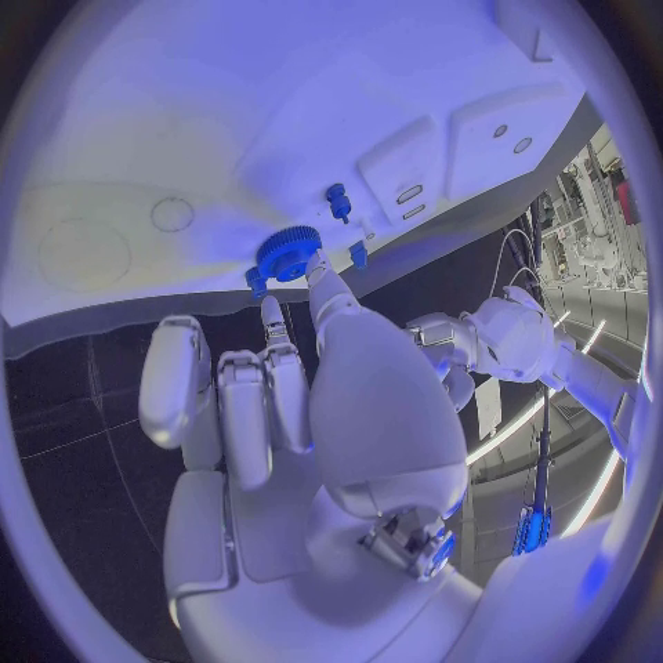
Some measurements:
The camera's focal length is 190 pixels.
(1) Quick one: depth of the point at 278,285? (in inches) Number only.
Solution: 9.7
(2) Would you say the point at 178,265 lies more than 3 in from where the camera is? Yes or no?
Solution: Yes.
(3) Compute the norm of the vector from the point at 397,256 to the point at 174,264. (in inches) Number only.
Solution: 14.3
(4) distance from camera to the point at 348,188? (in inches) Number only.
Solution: 4.6
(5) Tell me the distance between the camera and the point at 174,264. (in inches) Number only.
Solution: 4.1
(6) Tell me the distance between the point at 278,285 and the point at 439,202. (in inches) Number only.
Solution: 8.6
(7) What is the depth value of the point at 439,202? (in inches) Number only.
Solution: 6.5
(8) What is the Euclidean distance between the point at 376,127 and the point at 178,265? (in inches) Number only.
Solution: 5.8
